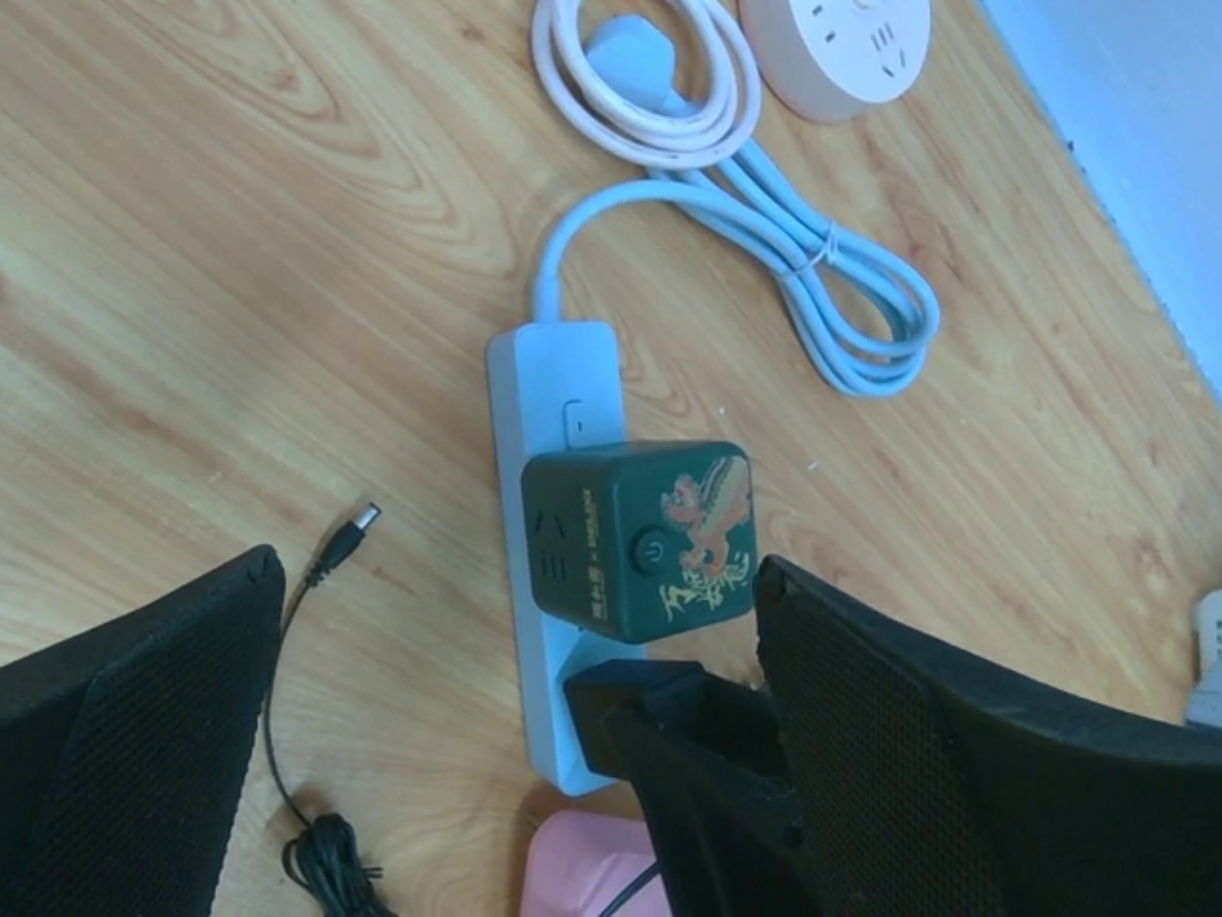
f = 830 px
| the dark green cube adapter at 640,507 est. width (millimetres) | 74 |
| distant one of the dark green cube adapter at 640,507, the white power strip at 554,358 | white power strip |
